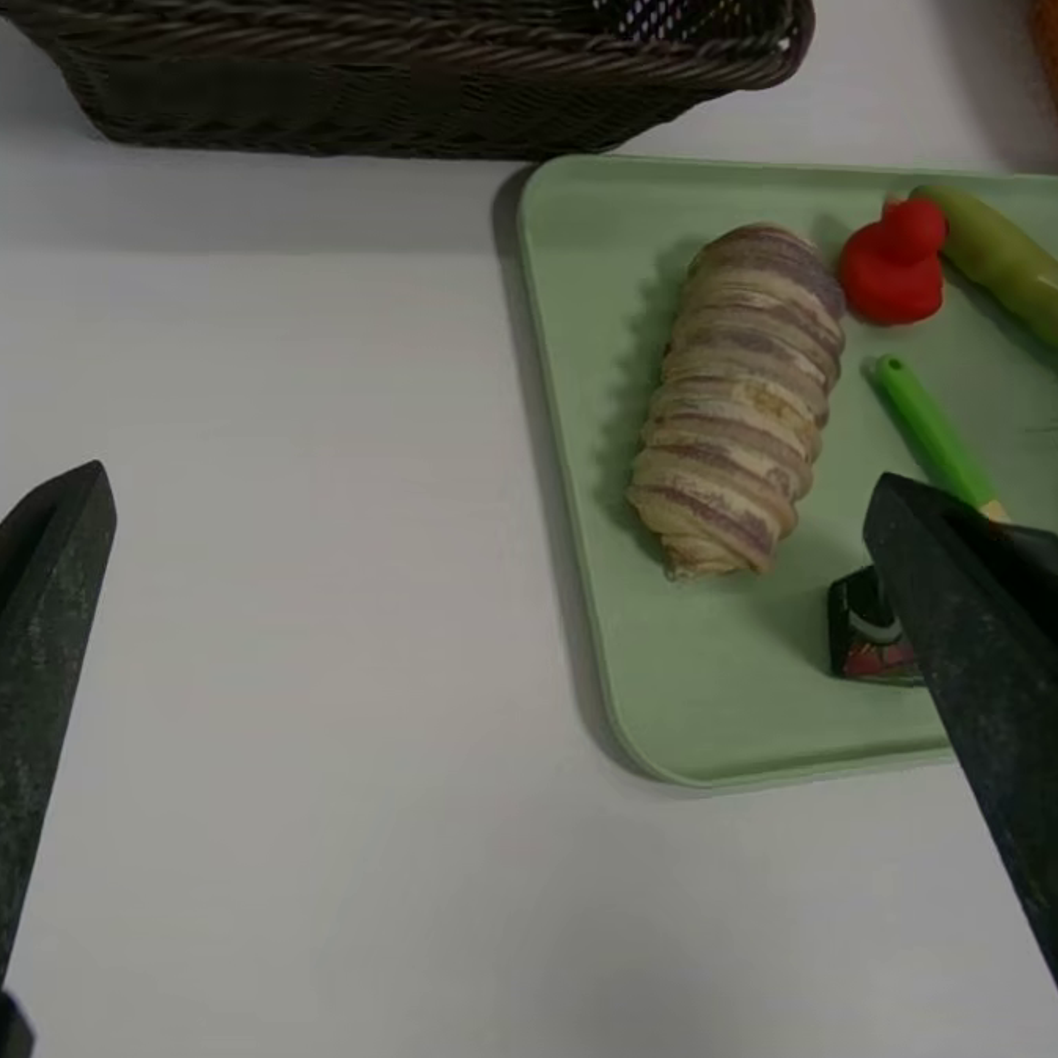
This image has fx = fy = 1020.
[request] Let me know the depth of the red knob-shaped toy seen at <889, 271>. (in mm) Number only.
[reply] 439
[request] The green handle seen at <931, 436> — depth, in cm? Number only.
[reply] 43.0
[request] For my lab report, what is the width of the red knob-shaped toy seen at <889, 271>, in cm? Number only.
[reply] 4.2
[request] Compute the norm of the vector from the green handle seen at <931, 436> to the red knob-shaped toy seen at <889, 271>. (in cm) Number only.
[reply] 7.5
